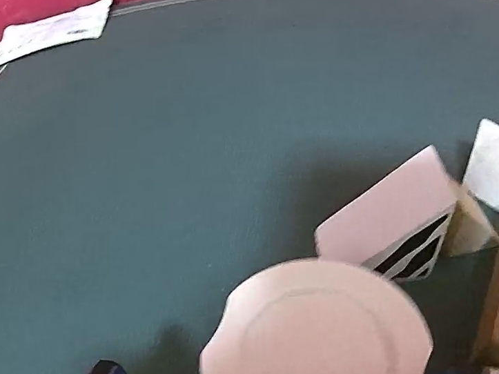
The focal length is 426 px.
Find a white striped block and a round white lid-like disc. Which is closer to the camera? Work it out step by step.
White striped block: pixel (388, 223), depth: about 14.6 cm
Round white lid-like disc: pixel (319, 369), depth: about 11.6 cm
Compare the depths: 11.6 < 14.6
Answer: round white lid-like disc
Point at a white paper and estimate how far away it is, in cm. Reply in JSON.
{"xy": [50, 34], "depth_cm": 35.9}
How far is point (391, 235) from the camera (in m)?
0.14
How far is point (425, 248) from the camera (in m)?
0.14
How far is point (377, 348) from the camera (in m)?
0.12
